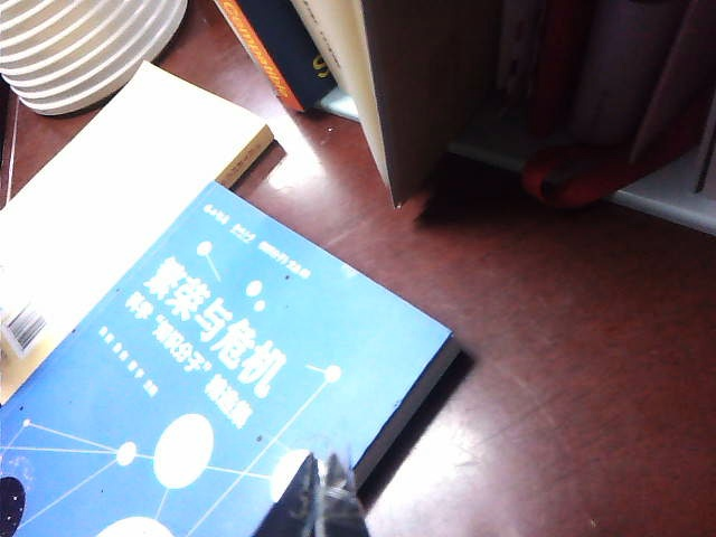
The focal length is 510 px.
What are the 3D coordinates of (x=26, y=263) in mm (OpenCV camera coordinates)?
(-205, -2, 310)

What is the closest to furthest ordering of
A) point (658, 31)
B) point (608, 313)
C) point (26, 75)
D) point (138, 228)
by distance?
point (658, 31), point (608, 313), point (138, 228), point (26, 75)

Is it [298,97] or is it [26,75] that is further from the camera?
[26,75]

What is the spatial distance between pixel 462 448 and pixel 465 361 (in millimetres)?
32

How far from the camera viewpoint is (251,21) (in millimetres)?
253

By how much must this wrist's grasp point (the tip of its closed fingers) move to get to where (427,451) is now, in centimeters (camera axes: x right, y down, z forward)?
(3.3, 3.2, 9.4)

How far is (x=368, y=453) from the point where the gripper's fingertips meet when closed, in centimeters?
9.1

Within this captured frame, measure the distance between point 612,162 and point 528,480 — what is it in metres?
0.13

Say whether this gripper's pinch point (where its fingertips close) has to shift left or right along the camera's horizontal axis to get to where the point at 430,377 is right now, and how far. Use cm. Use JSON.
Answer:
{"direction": "right", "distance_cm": 3.4}

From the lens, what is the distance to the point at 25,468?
22.5cm

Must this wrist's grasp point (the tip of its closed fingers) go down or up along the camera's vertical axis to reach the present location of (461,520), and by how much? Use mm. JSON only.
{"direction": "down", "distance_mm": 50}

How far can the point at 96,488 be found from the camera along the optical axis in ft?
0.68

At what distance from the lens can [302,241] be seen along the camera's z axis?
0.24 meters

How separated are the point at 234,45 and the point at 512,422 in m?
0.33

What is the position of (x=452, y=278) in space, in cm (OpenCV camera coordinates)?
(3.8, 0.5, 22.1)

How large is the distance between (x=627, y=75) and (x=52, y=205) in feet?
1.09

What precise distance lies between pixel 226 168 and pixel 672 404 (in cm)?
24.0

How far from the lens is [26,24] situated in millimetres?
350

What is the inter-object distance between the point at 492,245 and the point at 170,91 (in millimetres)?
249

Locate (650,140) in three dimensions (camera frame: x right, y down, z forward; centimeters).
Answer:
(11.2, -5.0, 20.0)

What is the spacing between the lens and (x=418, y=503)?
0.599ft

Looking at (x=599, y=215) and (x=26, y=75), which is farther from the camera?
(x=26, y=75)

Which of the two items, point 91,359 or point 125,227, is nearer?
point 91,359

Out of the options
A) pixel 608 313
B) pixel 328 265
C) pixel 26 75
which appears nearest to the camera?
pixel 608 313

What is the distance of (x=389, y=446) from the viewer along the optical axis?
0.19m

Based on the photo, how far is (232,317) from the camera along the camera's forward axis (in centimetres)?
22.9

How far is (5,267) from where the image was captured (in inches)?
12.41
